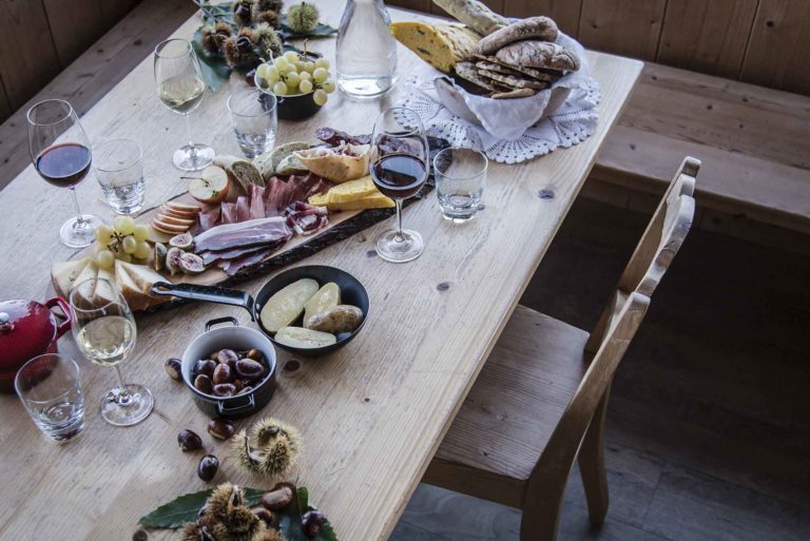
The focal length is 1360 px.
How wide is the black pot at [236, 344], for grasping purposes?
Answer: 0.11m
depth from camera for the black frying pan at [268, 290]
Answer: 1.70m
Not the length, the width: how wide is the wine glass with white wine at [109, 346]?
Answer: 0.07m
